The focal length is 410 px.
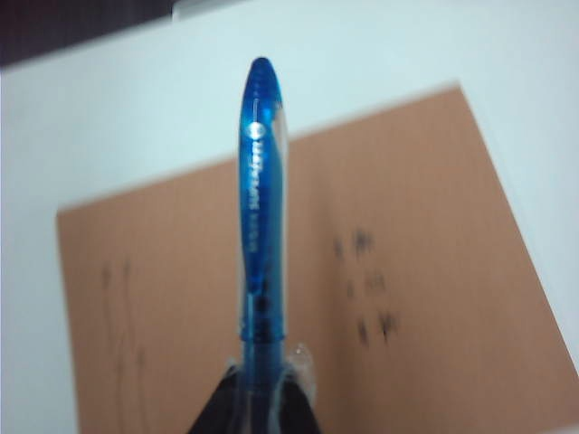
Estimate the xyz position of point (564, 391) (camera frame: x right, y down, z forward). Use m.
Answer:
(0.134, 0.088, 0.204)

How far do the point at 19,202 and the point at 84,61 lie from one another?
0.10 meters

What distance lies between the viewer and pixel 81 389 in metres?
0.23

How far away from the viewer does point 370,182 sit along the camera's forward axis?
0.24m

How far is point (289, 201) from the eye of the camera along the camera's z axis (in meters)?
0.24

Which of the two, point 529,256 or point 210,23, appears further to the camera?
point 210,23

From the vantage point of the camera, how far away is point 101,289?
240mm

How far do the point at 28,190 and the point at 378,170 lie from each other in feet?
0.73

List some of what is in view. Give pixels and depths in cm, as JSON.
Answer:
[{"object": "pen", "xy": [261, 217], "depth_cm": 9.6}]

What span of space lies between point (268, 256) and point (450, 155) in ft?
0.57

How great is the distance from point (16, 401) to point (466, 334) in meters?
0.25

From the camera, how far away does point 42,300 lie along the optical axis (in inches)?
9.68

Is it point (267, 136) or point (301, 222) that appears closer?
point (267, 136)

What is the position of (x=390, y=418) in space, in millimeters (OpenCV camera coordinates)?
(48, 103, 210)

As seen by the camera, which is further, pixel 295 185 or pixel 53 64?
pixel 53 64

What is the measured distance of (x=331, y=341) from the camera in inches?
8.67

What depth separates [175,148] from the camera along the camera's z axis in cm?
25.9

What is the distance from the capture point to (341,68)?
259 mm
